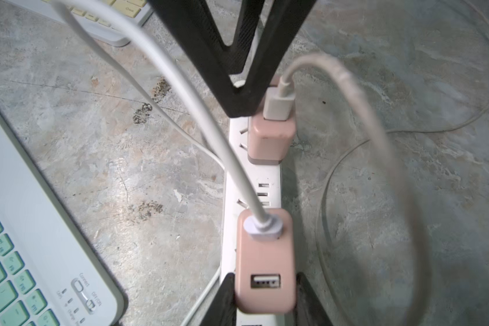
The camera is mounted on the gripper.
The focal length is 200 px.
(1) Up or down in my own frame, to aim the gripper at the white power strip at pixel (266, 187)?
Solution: up
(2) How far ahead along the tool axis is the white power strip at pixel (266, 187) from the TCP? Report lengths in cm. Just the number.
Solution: 5.0
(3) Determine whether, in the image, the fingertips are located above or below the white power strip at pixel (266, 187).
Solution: Below.
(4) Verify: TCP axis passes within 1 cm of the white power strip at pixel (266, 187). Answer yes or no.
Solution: No.
